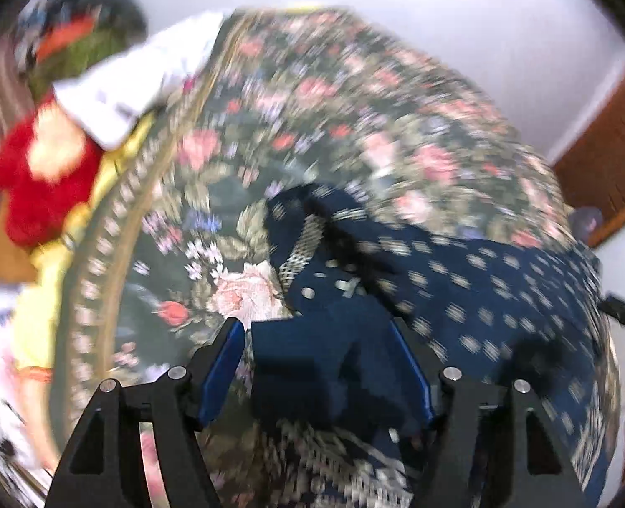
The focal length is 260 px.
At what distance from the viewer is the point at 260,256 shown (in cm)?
20.1

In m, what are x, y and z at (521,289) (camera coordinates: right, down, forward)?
(0.184, 0.031, 0.169)

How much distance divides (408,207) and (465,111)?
0.26 meters

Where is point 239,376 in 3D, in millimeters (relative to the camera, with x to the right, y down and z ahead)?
(-48, 80, 151)

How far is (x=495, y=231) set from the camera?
0.22 meters

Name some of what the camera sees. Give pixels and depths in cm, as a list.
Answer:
- white cloth (135, 83): 26.4 cm
- dark floral bedspread (356, 125): 25.5 cm

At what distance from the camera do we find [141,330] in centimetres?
13.0

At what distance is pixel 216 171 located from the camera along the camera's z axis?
21.4 cm

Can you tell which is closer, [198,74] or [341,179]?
[341,179]

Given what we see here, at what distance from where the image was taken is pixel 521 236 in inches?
8.86

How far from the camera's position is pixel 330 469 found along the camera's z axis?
0.14m

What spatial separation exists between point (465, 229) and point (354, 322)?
151 mm

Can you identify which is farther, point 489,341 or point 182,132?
point 182,132

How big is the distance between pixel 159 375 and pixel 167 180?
0.541 ft

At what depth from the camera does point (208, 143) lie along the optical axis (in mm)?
229

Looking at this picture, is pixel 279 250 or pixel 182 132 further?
pixel 182 132

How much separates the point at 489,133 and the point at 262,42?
41.3 cm

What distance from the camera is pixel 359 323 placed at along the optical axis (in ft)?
0.57
